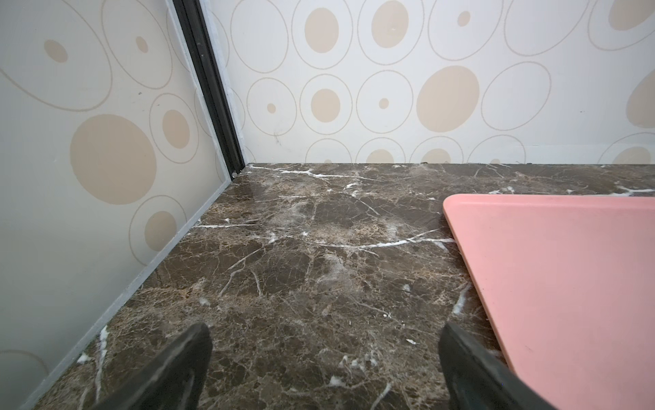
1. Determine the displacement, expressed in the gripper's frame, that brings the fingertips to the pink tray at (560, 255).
252 mm to the right, 67 mm down, 133 mm forward
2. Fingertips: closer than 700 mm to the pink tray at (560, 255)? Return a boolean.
true
